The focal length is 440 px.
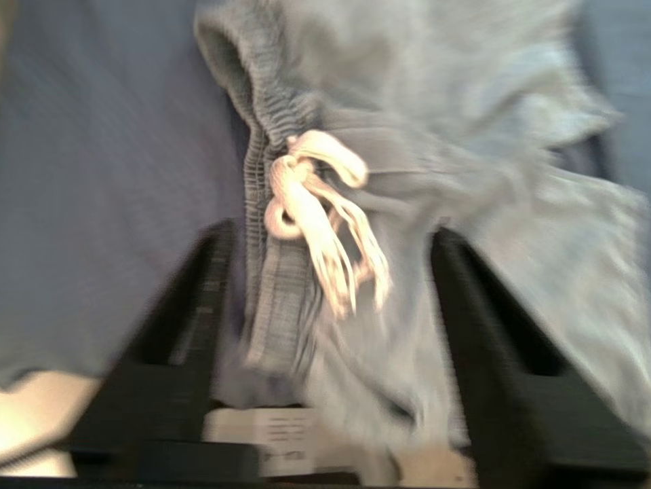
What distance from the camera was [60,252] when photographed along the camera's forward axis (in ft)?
1.051

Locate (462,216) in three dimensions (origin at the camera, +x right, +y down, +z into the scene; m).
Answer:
(0.143, -0.029, 0.476)

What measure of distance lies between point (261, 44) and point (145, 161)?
14.2cm

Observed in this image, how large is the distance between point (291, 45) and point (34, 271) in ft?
0.944

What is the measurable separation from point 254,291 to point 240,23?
0.745 ft

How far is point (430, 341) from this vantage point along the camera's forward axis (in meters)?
0.438

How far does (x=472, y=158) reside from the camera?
490mm

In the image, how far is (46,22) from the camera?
0.331m

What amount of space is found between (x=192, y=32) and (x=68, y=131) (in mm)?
138

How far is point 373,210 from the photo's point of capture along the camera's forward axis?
423 millimetres

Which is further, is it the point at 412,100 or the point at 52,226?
the point at 412,100

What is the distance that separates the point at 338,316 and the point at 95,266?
20.4cm

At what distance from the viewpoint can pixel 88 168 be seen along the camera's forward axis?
1.075 feet

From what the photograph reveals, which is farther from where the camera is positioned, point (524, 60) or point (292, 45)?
point (524, 60)

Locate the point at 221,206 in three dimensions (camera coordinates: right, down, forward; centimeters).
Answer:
(-8.8, -3.2, 36.8)

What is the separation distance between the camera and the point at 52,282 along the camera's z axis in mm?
321

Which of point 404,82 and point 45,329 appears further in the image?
point 404,82

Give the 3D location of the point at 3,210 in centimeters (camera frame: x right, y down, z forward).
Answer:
(-23.3, -2.5, 30.2)

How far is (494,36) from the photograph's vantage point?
1.802 ft

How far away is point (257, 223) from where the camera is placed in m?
0.377

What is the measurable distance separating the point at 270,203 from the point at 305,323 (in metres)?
0.111
